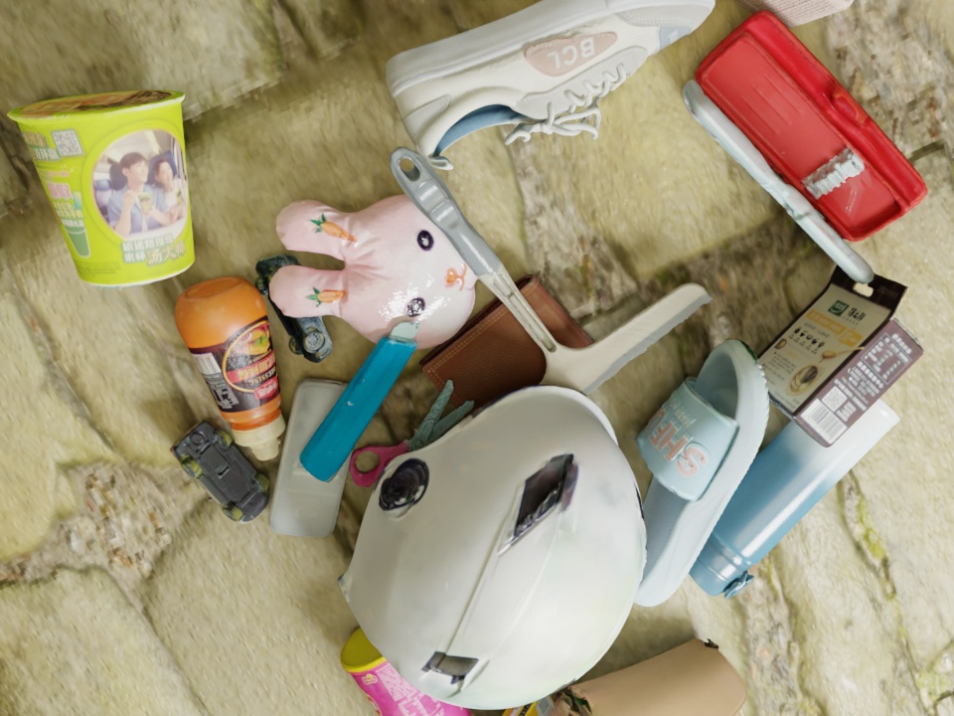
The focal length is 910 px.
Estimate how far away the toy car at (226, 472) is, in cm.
73.6
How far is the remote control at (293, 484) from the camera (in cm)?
74.8
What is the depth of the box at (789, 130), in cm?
68.2
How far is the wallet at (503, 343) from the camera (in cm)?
74.4
